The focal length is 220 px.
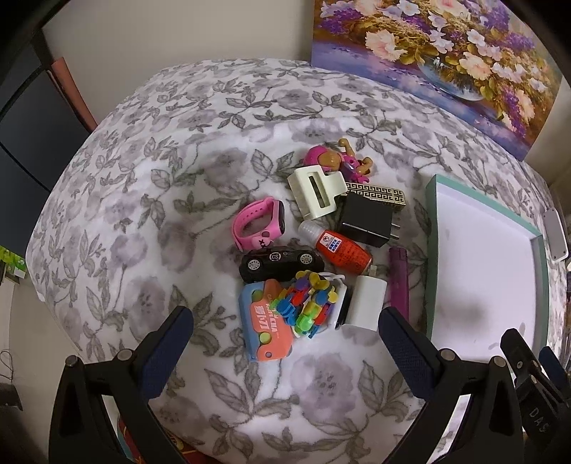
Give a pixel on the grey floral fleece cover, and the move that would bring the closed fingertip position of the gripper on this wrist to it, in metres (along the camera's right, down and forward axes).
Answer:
[178, 150], offset (-0.152, -0.172, 0.139)

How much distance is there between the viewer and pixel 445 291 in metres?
0.192

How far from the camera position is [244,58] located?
40.8cm

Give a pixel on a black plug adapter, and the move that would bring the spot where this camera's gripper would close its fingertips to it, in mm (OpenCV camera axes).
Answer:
(366, 223), offset (78, -55, 67)

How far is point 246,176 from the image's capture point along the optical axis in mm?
255

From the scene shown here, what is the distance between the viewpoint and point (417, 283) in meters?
0.200

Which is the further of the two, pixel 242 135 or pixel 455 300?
pixel 242 135

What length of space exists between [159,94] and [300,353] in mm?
592

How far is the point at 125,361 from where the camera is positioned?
0.057 metres

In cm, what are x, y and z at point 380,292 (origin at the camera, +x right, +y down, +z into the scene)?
(7.8, 3.8, 16.2)

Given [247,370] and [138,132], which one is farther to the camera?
[138,132]

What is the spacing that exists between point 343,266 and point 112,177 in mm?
382

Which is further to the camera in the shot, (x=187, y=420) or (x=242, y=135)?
(x=242, y=135)

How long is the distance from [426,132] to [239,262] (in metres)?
0.347

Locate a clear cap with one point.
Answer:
[308, 230]

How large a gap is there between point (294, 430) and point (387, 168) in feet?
1.051

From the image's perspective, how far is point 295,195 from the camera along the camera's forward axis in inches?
8.80

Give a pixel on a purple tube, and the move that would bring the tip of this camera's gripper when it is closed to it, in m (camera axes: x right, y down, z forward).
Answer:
(399, 282), offset (0.114, 0.002, 0.064)

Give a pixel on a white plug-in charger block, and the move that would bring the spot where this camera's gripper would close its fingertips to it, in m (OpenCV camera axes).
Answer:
[368, 300], offset (0.066, 0.009, 0.030)

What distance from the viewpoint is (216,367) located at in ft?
0.589

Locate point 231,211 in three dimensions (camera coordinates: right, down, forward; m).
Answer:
(-0.060, -0.038, 0.238)

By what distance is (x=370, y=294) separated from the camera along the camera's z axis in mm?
162

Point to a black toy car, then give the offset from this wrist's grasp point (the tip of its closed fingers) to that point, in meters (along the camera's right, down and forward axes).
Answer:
(280, 262), offset (-0.003, -0.020, 0.052)
